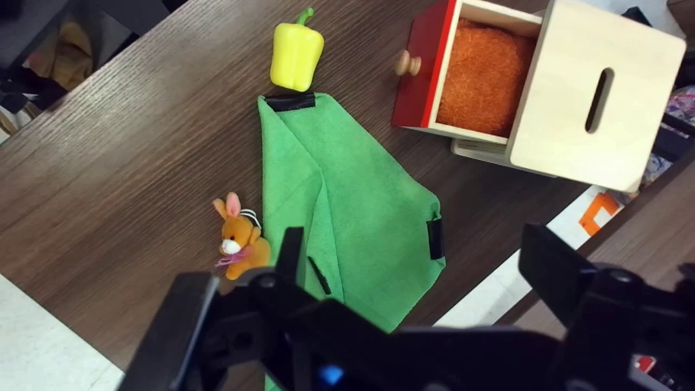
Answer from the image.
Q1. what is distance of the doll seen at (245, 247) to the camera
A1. That's 39.0 cm.

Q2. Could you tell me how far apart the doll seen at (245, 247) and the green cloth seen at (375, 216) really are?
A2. About 14.1 cm.

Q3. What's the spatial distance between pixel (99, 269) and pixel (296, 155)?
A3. Roughly 22.0 cm in a straight line.

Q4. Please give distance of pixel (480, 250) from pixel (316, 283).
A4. Roughly 20.5 cm.

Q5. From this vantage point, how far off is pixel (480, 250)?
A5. Depth: 48.6 cm.

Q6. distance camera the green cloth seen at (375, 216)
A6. It's about 43.6 cm away.

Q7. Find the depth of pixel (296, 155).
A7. Depth: 40.0 cm.

